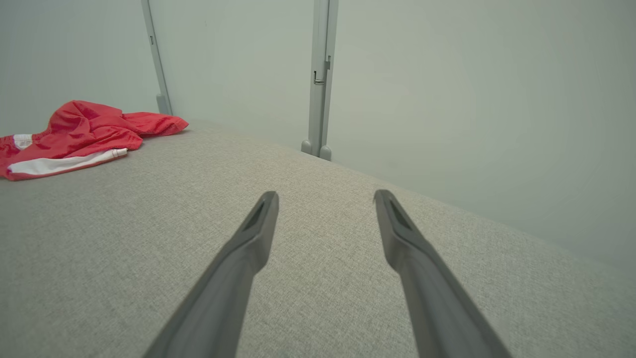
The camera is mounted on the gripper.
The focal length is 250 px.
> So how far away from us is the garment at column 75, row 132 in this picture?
Around 0.366 metres.
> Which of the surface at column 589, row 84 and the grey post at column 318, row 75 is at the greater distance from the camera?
The grey post at column 318, row 75.
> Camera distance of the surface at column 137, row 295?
Around 0.176 metres.
